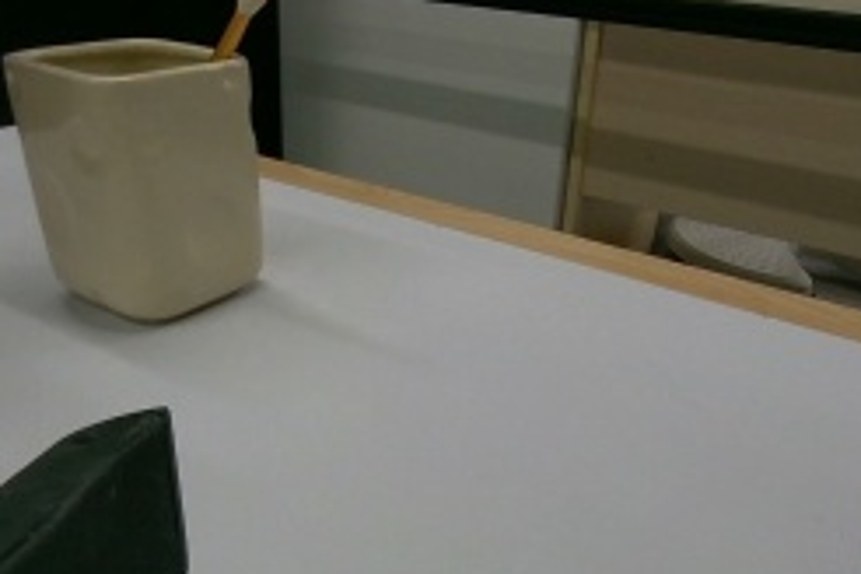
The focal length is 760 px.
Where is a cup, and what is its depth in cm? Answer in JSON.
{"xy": [131, 110], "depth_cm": 29.1}
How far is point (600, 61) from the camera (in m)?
1.403
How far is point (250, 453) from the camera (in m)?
0.268
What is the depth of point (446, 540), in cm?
23.5
